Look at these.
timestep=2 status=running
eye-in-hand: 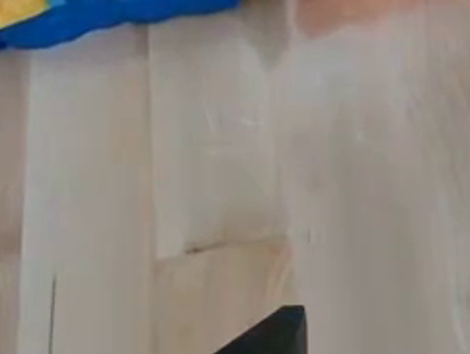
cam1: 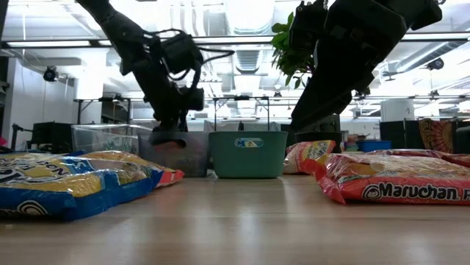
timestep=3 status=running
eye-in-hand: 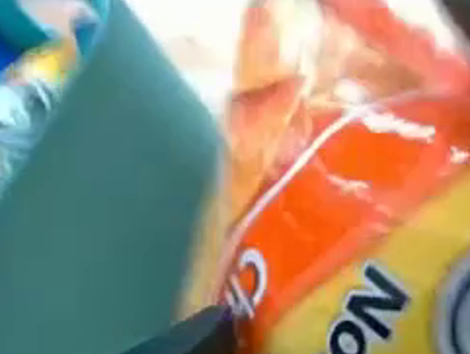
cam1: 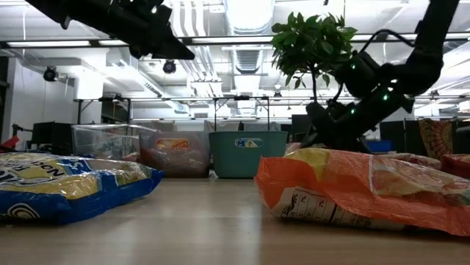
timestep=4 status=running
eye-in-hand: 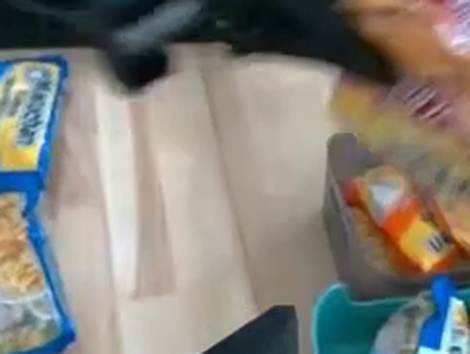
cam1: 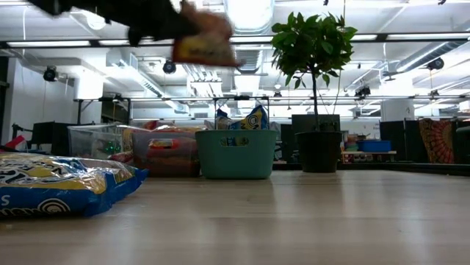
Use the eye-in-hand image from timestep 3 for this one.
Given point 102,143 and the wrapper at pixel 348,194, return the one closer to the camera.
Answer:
wrapper at pixel 348,194
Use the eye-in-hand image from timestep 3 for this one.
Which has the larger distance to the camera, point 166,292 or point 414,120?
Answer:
point 166,292
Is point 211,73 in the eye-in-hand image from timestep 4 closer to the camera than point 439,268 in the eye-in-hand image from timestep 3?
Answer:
Nope.
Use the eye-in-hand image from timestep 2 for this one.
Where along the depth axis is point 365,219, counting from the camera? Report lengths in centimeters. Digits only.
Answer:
19.2
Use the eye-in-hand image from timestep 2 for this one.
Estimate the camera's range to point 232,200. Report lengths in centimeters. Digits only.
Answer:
21.0
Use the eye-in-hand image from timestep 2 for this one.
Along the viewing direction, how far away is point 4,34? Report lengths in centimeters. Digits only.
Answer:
25.5
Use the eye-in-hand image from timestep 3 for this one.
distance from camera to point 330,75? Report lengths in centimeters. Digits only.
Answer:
10.9
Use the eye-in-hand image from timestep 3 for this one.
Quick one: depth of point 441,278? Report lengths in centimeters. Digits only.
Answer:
8.1
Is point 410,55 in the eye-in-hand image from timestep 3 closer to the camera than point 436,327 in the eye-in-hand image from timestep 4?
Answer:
Yep.
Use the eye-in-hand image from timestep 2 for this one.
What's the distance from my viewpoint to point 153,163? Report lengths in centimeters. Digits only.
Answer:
22.5
